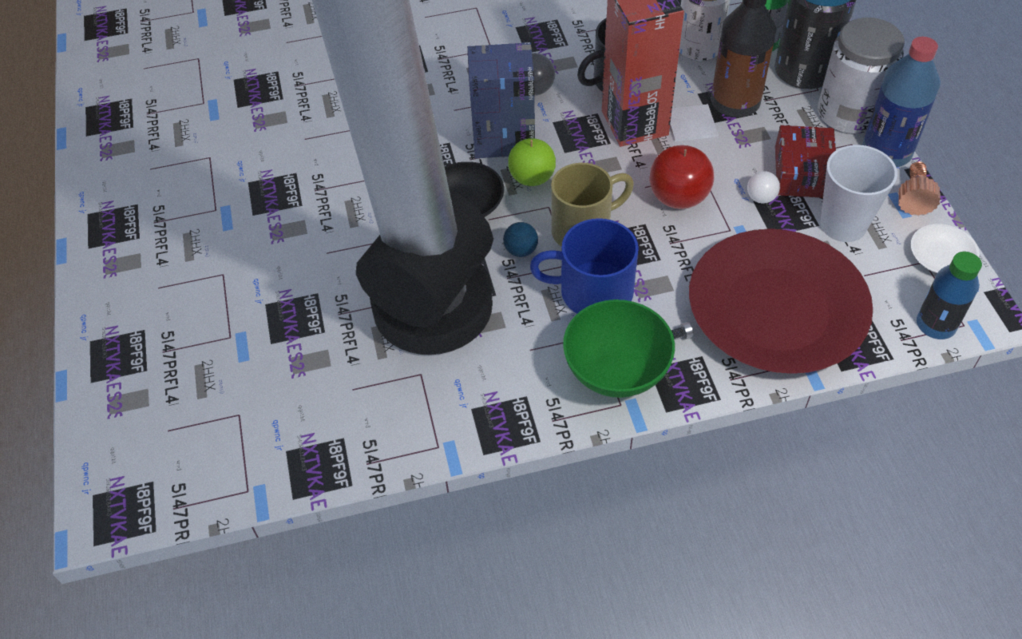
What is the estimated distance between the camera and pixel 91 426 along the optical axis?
1189 millimetres

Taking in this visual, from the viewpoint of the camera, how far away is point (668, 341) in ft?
3.886

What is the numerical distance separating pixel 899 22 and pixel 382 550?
171.9 cm

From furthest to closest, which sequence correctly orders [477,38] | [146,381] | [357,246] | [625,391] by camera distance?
[477,38] → [357,246] → [146,381] → [625,391]

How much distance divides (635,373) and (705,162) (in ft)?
0.949

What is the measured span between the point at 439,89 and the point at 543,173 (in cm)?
24.6

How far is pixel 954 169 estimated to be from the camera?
7.290 ft

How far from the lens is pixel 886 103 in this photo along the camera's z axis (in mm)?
1316

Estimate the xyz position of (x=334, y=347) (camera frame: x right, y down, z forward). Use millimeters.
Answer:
(-205, 32, 1243)

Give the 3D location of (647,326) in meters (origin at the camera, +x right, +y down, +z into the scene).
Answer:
(0.155, 0.008, 1.212)

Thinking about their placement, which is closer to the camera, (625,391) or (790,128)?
(625,391)

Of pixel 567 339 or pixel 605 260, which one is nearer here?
pixel 567 339

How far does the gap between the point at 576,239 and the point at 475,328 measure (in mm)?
159

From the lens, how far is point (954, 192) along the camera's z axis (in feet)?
7.170

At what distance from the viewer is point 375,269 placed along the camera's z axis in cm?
115.2

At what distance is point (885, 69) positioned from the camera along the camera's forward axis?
1330 millimetres

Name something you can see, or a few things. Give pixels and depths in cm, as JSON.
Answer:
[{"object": "ball", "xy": [520, 239], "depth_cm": 128.1}, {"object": "bolt", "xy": [919, 192], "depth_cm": 130.2}]

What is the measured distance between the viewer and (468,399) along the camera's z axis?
119.5 cm
